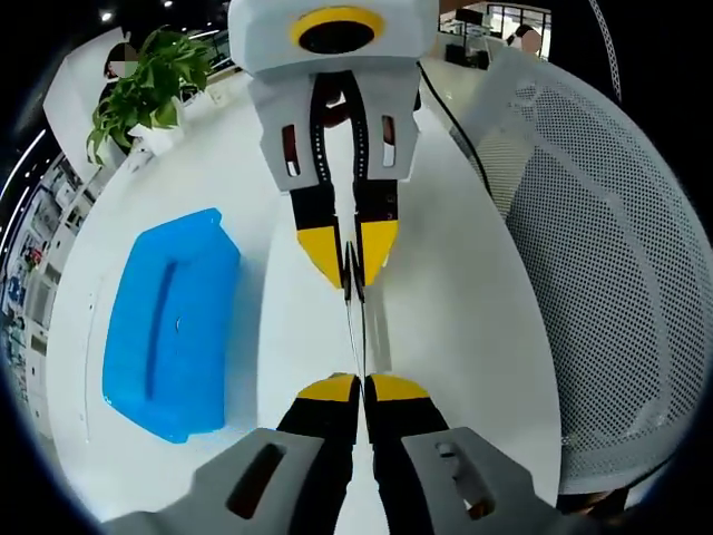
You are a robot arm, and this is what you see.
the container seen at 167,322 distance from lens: 0.162 metres.
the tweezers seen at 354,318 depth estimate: 0.157 metres.
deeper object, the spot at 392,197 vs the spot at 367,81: The spot at 392,197.
